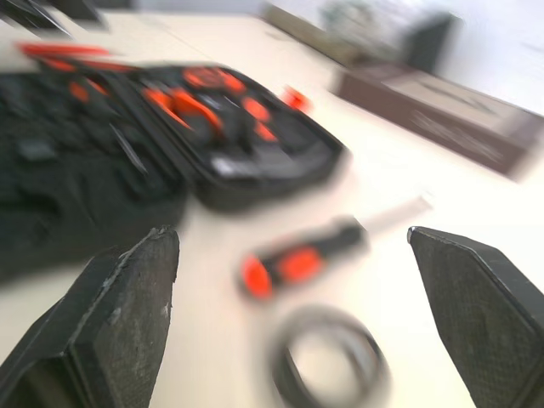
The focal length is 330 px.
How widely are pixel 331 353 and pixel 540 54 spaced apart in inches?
23.58

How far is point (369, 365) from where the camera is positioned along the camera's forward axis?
16.1cm

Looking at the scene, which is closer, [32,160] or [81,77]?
[32,160]

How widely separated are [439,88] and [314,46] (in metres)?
0.300

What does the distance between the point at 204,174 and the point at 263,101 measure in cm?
15.4

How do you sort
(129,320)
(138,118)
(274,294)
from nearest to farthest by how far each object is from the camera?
(129,320) → (274,294) → (138,118)

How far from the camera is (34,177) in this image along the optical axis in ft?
0.700

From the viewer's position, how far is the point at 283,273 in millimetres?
195

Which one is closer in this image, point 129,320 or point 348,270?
point 129,320

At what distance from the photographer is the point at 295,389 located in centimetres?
14.6

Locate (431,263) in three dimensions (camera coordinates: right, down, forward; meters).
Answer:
(0.043, 0.016, 0.088)

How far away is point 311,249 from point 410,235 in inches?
4.42

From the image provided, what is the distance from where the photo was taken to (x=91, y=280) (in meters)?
0.065

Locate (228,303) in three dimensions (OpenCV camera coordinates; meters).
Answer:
(-0.024, 0.055, 0.186)

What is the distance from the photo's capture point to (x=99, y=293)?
61mm

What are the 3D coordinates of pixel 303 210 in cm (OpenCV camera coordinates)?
(2.5, 0.4, 26.2)

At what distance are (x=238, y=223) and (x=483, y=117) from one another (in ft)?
1.118

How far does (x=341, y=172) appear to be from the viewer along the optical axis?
1.047 ft

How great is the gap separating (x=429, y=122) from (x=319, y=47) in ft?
1.142

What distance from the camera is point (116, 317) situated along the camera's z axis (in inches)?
2.30

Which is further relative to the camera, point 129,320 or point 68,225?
point 68,225

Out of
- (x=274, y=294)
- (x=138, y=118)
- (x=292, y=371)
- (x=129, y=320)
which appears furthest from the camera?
(x=138, y=118)

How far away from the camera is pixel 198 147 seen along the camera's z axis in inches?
10.79
